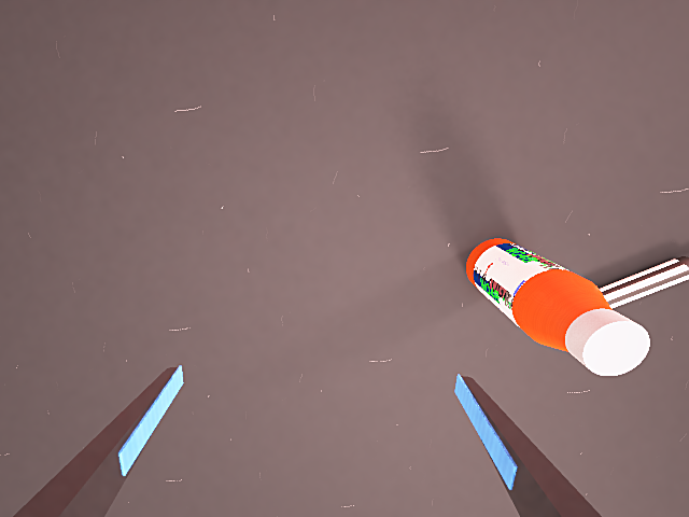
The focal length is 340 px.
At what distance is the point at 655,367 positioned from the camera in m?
0.33

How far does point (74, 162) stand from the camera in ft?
0.82

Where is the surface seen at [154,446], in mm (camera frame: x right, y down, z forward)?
(-199, 196, 335)

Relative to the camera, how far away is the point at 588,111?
259 mm

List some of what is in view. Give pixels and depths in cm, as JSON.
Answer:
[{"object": "screwdriver", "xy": [665, 275], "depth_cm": 28.3}, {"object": "bottle", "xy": [557, 307], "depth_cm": 19.2}]

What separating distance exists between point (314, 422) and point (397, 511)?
0.482ft

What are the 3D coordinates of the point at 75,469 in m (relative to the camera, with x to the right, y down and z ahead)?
(-0.049, 0.038, 0.057)

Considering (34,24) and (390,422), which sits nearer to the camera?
(34,24)

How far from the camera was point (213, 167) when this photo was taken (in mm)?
256

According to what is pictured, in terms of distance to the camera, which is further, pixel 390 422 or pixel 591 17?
pixel 390 422

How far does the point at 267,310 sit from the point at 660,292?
0.33 metres

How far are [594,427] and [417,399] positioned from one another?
0.572ft

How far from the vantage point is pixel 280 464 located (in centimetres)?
34.8

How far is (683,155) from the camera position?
27.2cm

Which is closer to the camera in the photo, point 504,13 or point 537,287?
point 537,287

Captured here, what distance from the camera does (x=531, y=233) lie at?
285 mm

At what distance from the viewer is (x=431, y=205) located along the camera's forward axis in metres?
0.27

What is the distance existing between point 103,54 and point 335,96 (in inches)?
6.64
